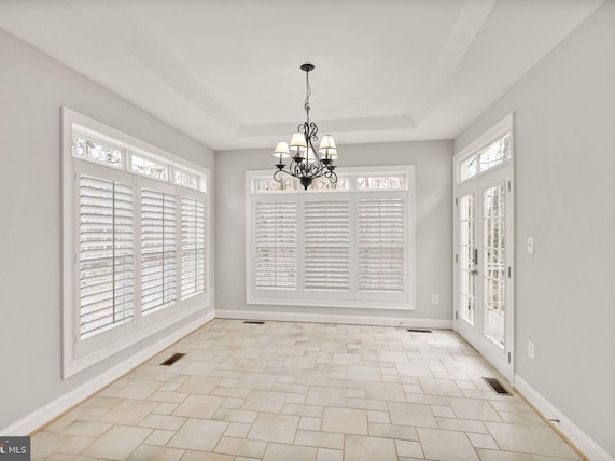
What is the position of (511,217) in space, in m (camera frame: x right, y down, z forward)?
(1.78, -0.12, 3.18)

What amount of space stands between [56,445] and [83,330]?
0.86 m

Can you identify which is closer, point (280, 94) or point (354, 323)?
point (280, 94)

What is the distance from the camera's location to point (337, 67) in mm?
3174

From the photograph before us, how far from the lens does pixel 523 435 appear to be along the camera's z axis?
94.9 inches

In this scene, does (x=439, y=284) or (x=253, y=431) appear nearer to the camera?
(x=253, y=431)

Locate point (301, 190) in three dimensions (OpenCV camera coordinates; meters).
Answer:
(-0.10, -0.60, 5.32)

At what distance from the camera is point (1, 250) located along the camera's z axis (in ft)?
7.27

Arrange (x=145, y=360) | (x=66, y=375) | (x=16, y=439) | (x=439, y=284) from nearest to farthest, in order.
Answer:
(x=16, y=439), (x=66, y=375), (x=145, y=360), (x=439, y=284)

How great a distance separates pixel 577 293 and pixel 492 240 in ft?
4.64

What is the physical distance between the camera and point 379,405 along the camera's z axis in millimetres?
2813

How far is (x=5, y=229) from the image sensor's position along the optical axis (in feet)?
7.35

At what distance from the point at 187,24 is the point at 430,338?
421 centimetres

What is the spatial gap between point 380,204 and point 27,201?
4029 mm

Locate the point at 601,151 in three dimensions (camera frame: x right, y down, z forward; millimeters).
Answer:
(1679, -452, 2087)

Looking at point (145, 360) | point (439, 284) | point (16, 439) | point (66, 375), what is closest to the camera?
point (16, 439)

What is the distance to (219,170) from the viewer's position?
554 cm

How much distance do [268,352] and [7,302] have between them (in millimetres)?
2466

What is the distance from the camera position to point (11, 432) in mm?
2265

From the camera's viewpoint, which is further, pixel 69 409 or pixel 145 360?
pixel 145 360

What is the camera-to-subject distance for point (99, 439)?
2.33 metres

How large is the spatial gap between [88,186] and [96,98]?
0.77 m

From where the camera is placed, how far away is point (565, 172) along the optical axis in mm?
2423
